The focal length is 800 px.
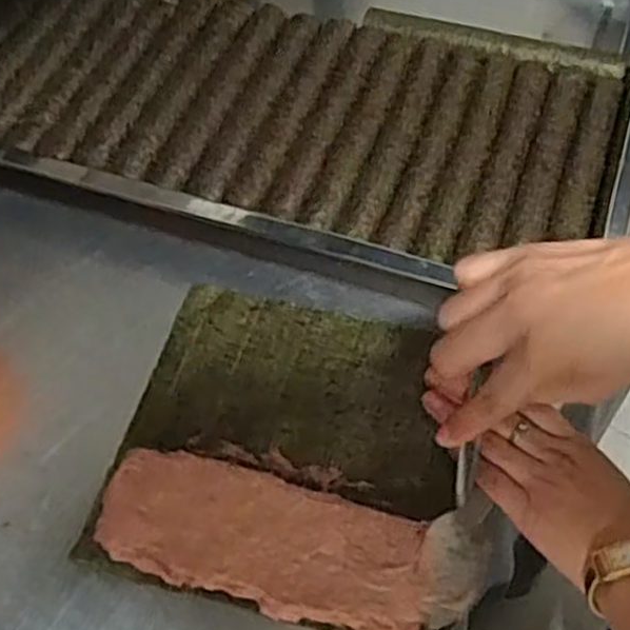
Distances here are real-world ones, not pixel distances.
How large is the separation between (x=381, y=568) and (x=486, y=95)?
0.336 metres

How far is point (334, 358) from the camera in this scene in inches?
19.47

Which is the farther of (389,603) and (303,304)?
(303,304)

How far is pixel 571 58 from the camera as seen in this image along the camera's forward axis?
0.576m

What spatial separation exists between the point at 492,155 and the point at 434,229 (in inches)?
2.83

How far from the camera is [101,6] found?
648 millimetres

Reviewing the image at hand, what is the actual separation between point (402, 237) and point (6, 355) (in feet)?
0.847

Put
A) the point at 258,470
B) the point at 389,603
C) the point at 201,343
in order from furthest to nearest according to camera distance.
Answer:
1. the point at 201,343
2. the point at 258,470
3. the point at 389,603

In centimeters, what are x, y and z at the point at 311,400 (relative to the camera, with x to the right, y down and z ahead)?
(-0.1, 5.1, 48.1)

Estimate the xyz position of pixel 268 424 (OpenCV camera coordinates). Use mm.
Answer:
(-26, 64, 476)

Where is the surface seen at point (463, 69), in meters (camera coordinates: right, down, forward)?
(0.110, -0.182, 0.579)

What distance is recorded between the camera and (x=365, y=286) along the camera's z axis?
0.525m

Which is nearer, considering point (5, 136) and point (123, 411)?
point (123, 411)

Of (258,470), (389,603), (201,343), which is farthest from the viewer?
(201,343)

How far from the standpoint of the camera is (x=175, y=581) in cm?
43.3

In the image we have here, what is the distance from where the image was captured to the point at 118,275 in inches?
21.58

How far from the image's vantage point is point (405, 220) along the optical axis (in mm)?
513

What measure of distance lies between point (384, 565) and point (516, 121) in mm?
313

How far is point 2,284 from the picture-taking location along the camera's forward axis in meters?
0.545

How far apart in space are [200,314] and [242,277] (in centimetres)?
3.8

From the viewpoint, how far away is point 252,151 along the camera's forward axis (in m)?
0.556

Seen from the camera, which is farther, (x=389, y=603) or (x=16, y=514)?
(x=16, y=514)

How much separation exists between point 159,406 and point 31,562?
0.351ft
